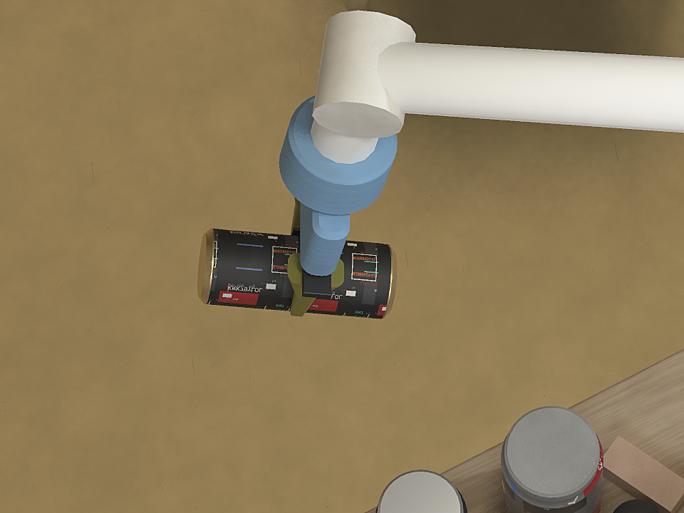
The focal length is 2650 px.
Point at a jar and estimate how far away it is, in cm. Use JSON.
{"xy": [552, 464], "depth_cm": 185.1}
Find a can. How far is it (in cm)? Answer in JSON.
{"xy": [268, 283], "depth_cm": 182.8}
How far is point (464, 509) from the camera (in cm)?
188.9
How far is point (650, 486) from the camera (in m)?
1.96
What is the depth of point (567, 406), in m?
2.96
